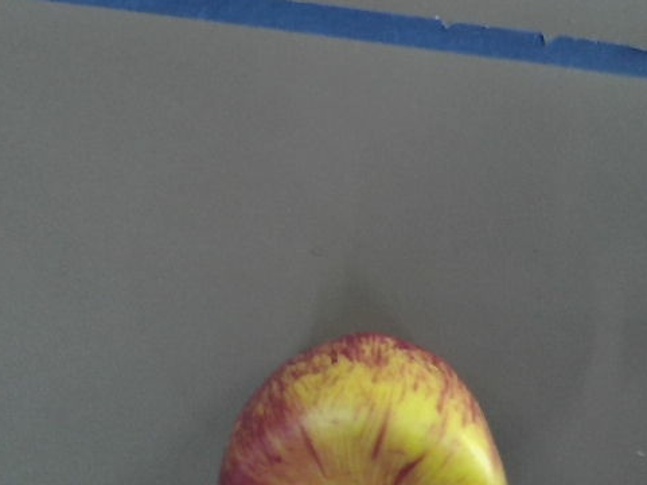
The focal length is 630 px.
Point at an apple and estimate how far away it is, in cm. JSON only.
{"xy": [365, 418], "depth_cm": 13.8}
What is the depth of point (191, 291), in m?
0.187
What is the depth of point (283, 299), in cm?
18.8
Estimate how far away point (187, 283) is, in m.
0.187
